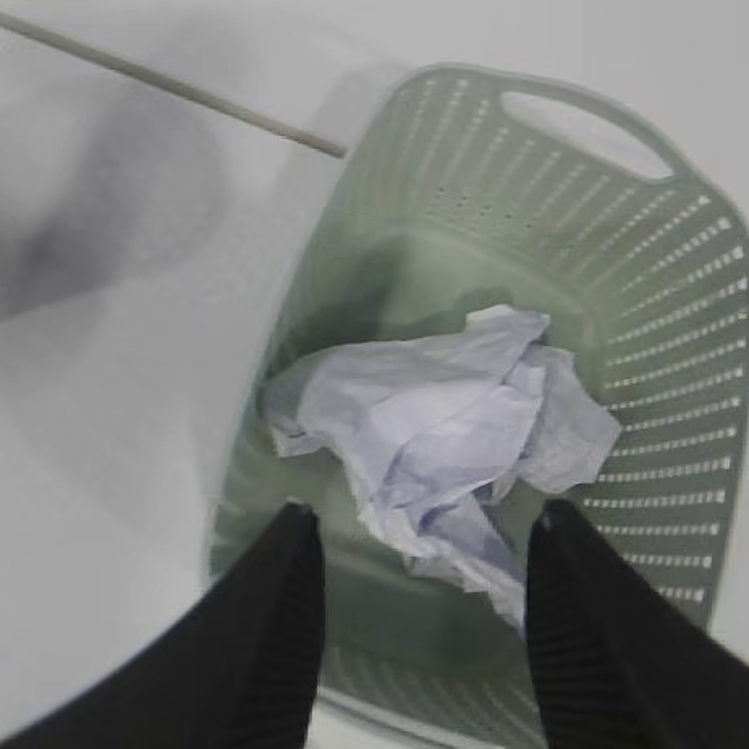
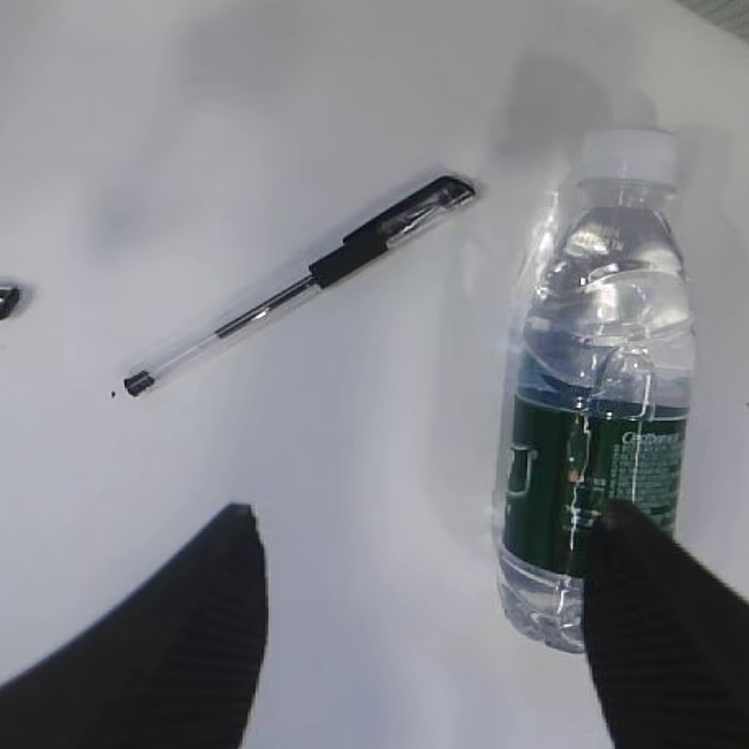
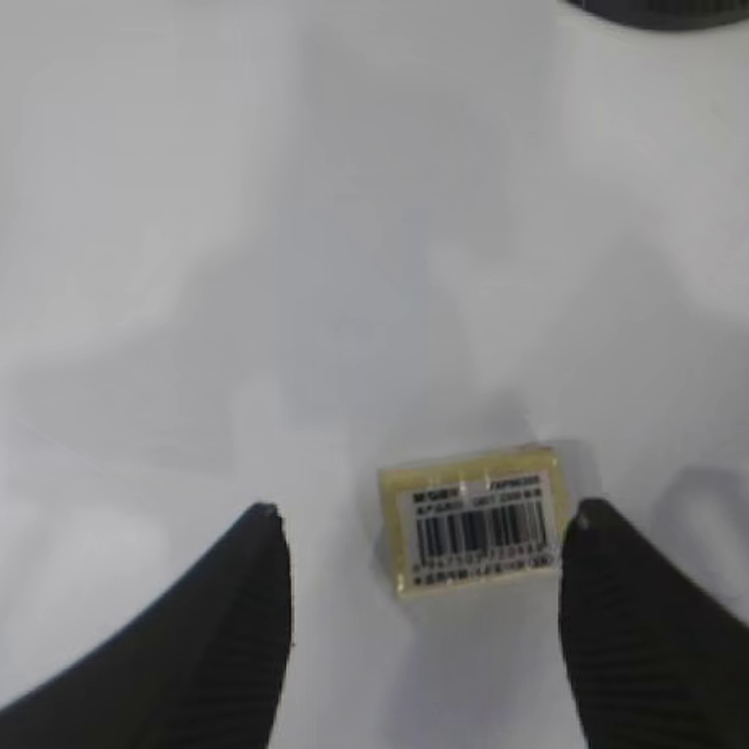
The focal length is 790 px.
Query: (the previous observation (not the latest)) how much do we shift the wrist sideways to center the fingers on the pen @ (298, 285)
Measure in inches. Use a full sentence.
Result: Centering the tool tip on the pen @ (298, 285) calls for a sideways translation of 1.7 inches left.
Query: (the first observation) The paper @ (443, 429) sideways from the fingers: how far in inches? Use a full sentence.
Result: The horizontal offset in the image from the tool tip to the paper @ (443, 429) is 0.4 inches right.
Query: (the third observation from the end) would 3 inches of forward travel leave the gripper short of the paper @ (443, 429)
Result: yes
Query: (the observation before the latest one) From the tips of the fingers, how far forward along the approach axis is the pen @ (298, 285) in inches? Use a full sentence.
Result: Looking down the gripper's axis, the fingertips are behind the pen @ (298, 285) by 7.3 inches.
